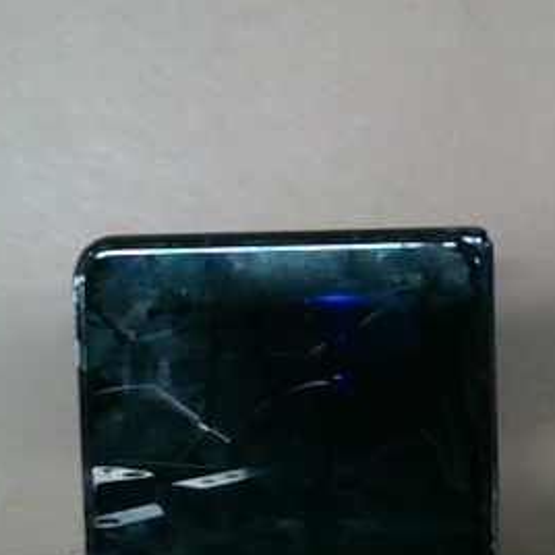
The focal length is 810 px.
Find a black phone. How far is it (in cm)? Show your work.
Location: (288, 388)
Edges: (86, 509), (496, 500)
Span in the image = sqrt((496 - 86)**2 + (509 - 500)**2) = 410 px
Actual span ~ 6.8 cm
Depth = focal length * actual span / span in the image = 810 * 6.8 / 410 = 13.4 cm
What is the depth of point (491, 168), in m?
0.194
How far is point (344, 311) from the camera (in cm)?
12.9
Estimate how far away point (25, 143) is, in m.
0.184
